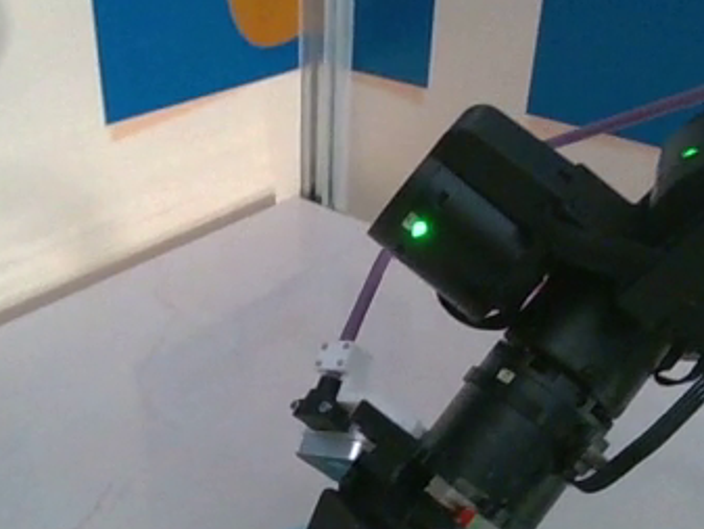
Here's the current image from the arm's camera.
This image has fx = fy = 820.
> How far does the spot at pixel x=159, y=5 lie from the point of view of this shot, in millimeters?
That's 710 mm.
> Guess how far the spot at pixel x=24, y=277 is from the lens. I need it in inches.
About 26.9 in.
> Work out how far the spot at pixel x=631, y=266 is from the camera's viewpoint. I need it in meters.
Maybe 0.281 m.
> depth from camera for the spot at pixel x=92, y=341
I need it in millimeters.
I'd estimate 637 mm.
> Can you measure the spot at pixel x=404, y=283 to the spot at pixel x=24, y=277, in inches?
Looks like 12.8 in.
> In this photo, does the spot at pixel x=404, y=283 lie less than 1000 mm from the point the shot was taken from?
yes
